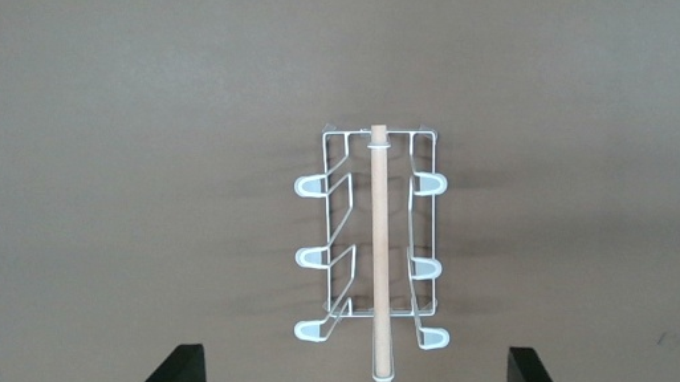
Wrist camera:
Distance of the wooden rod from the lens?
[A] 17.2 in [B] 29.9 in
Answer:
[A]
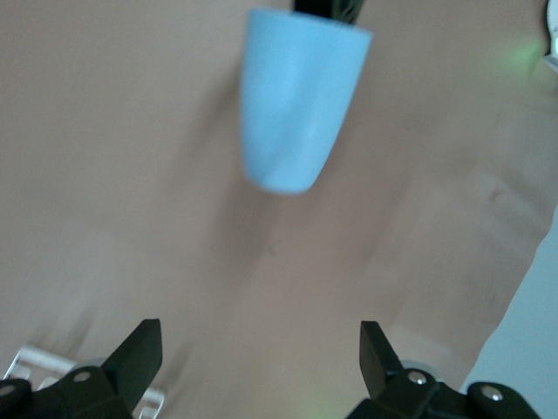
Distance of the blue cup at (305, 58) from the lens?
[A] 7.4 in [B] 2.0 in [C] 3.1 in [D] 4.8 in
Answer:
[A]
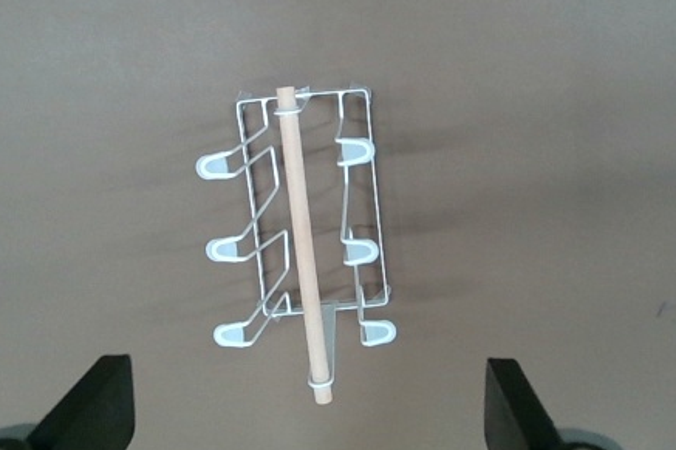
Distance of the wooden rod from the lens?
[A] 72.7 in [B] 8.2 in [C] 16.9 in [D] 35.1 in
Answer:
[C]
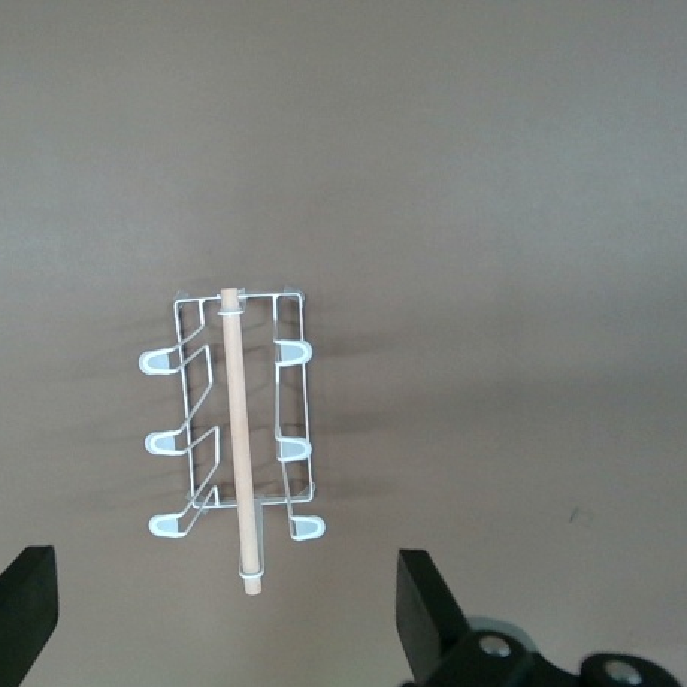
Distance of the wooden rod from the lens?
[A] 16.9 in [B] 30.5 in
Answer:
[A]
